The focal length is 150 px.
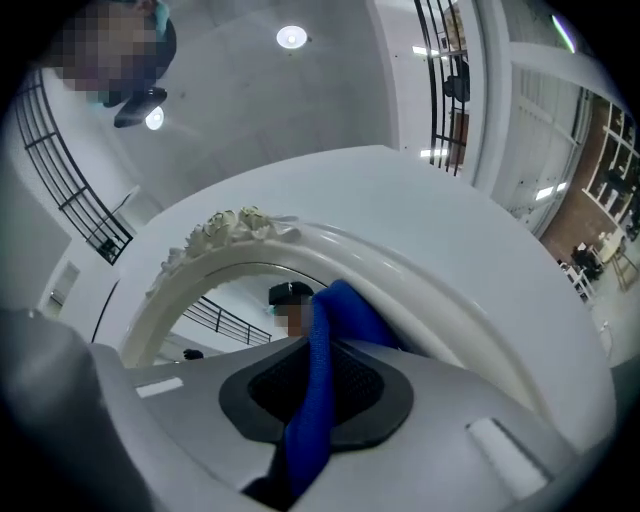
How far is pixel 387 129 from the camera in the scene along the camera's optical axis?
2.734 metres

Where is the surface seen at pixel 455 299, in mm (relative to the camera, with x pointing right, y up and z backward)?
(83, -24, -72)

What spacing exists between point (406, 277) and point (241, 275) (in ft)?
0.705

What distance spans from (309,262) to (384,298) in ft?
0.236

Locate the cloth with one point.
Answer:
(318,400)

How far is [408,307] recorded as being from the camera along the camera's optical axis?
0.268 ft

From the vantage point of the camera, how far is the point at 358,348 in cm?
7.9

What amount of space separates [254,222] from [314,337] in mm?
149

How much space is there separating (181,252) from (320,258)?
0.238m

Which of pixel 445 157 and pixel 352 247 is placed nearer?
pixel 352 247

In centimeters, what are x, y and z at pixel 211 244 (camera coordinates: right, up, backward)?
(-15.7, 2.2, -19.3)

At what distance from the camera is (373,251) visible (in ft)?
0.372

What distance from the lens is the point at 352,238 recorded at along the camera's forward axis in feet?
0.421

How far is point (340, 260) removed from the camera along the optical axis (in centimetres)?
11.8

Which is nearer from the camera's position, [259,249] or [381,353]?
[381,353]

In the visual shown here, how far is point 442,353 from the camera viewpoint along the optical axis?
2.43 inches

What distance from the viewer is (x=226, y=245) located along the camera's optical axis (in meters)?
0.186

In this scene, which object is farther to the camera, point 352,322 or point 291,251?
point 291,251
